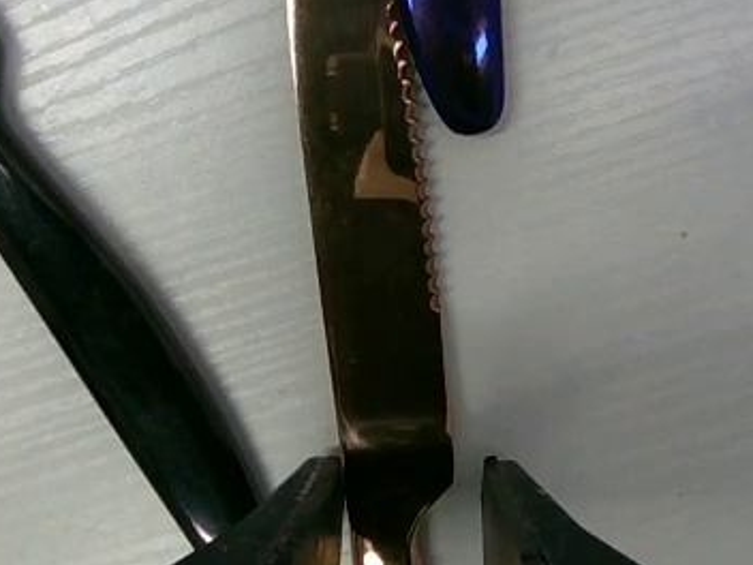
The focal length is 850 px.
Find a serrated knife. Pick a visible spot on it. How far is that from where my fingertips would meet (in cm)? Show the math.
Where the fingertips would meet: pixel (407, 478), depth ≈ 14.9 cm
Serrated knife: pixel (351, 69), depth ≈ 12.7 cm
Forward = object depth - fingertip depth = 12.7 - 14.9 = -2.2 cm
Right of the fingertips ≈ -0.8 cm
Down from the fingertips ≈ -6.5 cm
Distance = √(forward² + right² + down²) = √((-2.2)² + (-0.8)² + (-6.5)²) = 6.9 cm
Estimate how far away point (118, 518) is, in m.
0.153
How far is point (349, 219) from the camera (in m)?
0.133
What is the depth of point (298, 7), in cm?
12.5
